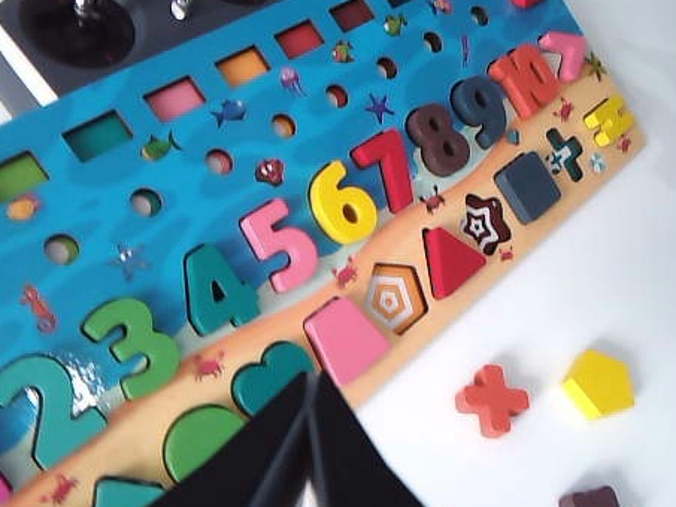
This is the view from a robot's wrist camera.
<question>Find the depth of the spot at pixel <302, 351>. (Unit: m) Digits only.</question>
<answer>0.293</answer>
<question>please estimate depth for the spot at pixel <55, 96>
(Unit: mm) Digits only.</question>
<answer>299</answer>
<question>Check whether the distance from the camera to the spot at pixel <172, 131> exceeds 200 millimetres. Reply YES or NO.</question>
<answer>YES.</answer>
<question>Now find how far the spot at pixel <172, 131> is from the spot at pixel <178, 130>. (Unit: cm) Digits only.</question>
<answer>0.3</answer>
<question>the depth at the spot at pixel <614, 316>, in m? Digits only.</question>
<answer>0.381</answer>
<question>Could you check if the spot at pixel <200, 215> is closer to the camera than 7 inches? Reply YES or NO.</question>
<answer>NO.</answer>
